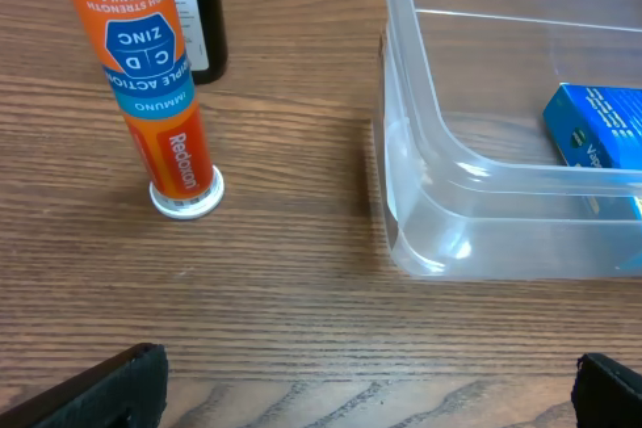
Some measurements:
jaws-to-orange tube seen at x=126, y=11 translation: left by 6.7 centimeters, up by 7.2 centimeters and forward by 6.0 centimeters
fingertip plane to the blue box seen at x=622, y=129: 16.3 centimeters
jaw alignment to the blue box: right by 14.1 centimeters and up by 1.3 centimeters
